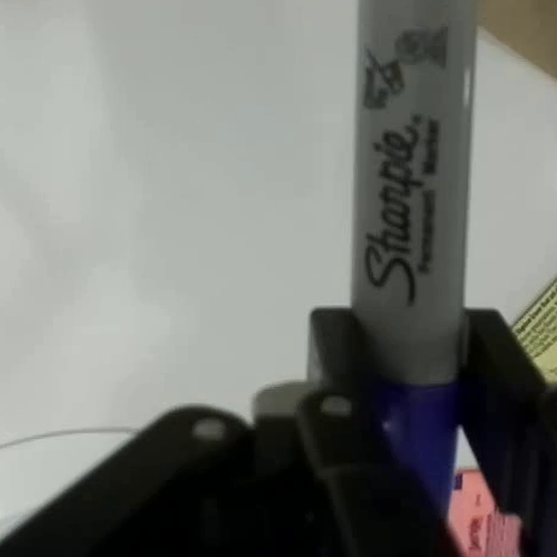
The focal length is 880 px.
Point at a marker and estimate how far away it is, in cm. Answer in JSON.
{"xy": [412, 146], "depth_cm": 15.1}
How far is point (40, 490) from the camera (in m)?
0.301
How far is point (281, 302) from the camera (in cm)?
28.6
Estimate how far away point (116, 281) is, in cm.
27.6
